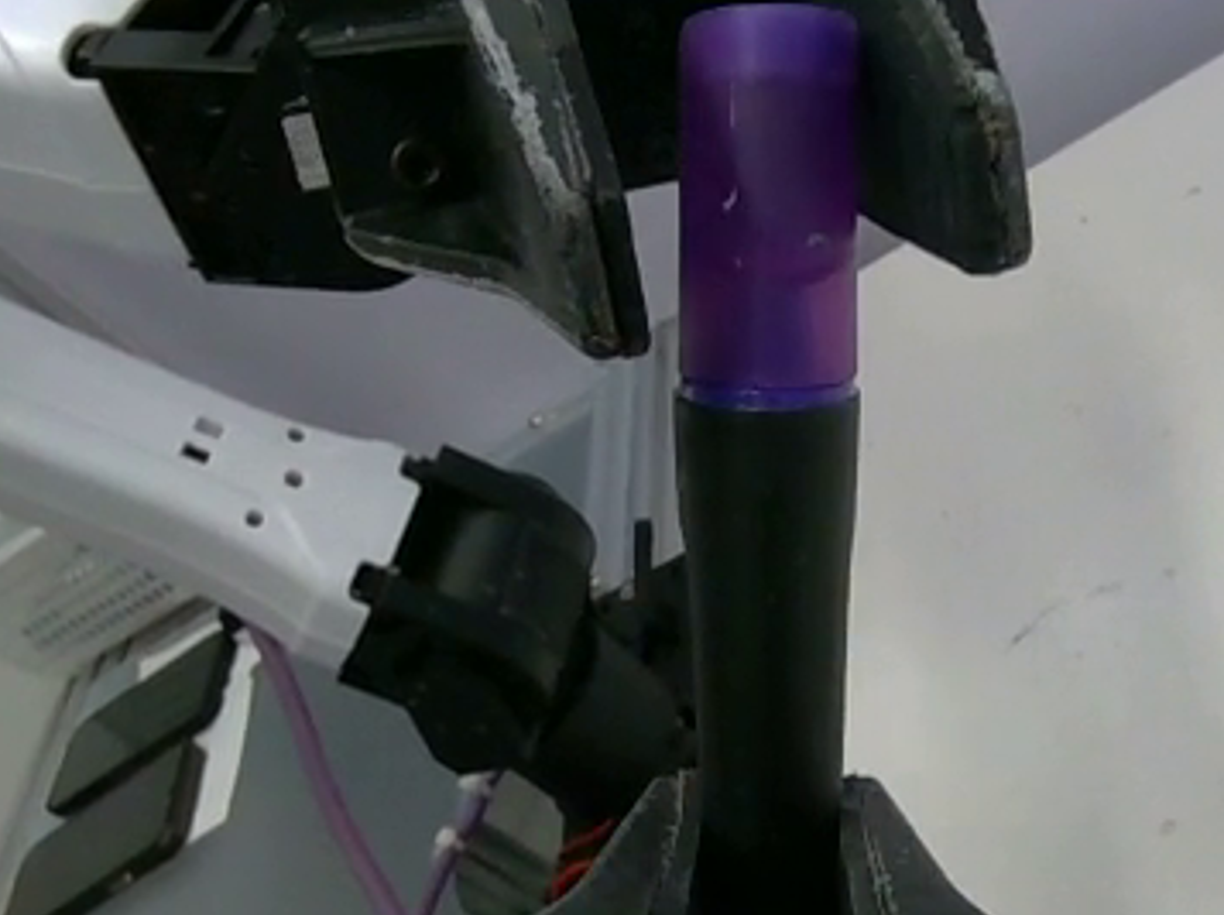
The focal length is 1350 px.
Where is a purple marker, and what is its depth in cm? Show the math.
Pixel: (769, 70)
Edge pixels: (692, 573), (850, 574)
Apparent span = √((850 − 692)² + (574 − 573)²) = 158 px
Physical span ≈ 1.3 cm
Depth = focal length × physical span / apparent span = 1350 × 1.3 / 158 = 11.1 cm
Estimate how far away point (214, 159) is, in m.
0.264
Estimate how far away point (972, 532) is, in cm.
51.1
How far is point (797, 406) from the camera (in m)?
0.108
